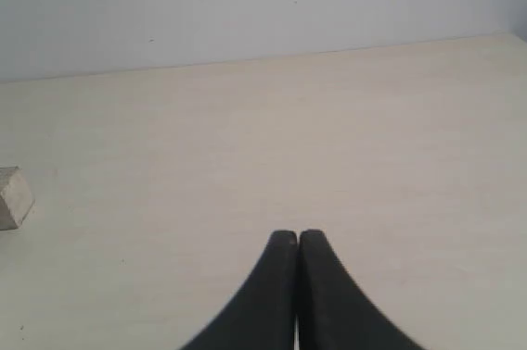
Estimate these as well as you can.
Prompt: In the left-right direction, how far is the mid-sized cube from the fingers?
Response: 23.5 cm to the left

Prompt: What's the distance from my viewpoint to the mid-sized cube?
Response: roughly 39.6 cm

